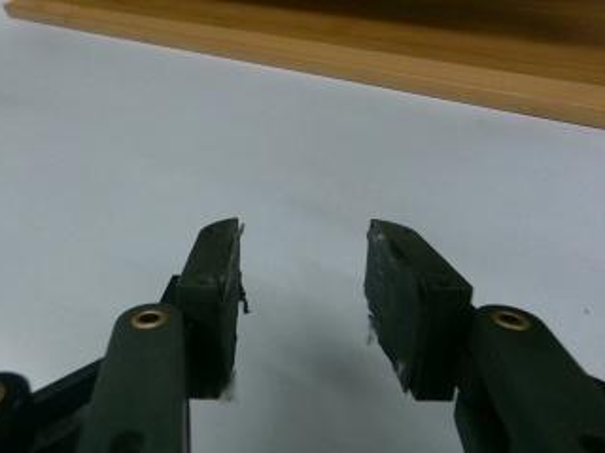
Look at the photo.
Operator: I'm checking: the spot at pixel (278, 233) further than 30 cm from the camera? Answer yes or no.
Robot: no
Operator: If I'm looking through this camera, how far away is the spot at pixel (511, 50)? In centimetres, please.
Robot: 24.0 cm
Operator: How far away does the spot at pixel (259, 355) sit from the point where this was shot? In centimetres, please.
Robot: 13.9 cm
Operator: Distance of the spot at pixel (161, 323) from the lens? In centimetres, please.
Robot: 6.6 cm
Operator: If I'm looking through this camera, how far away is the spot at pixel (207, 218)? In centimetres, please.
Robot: 17.9 cm
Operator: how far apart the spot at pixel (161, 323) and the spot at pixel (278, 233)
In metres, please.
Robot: 0.107 m
